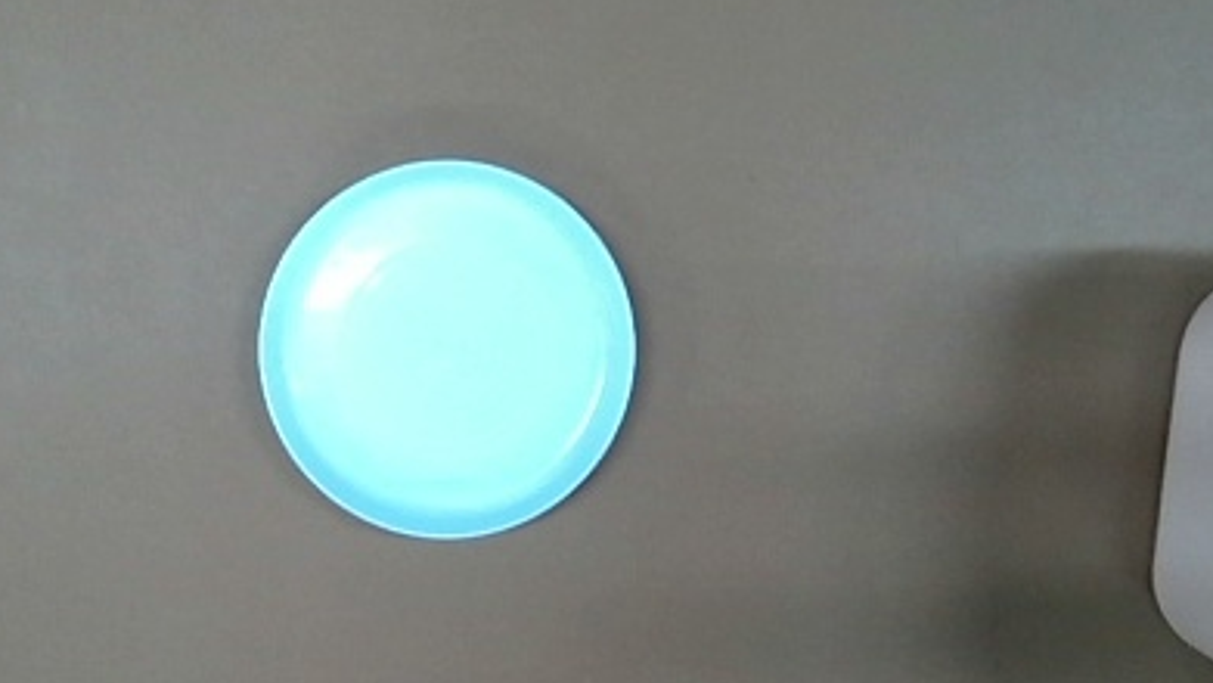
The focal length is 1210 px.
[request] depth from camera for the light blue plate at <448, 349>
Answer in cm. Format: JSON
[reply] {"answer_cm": 60.4}
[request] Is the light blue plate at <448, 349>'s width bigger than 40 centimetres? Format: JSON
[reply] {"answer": false}
